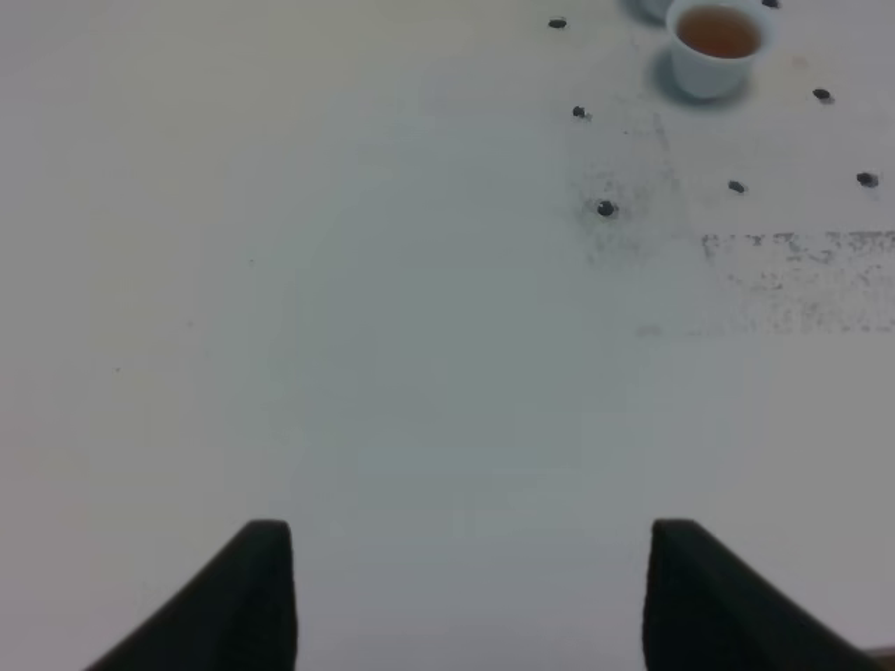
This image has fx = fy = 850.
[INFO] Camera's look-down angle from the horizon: 54 deg
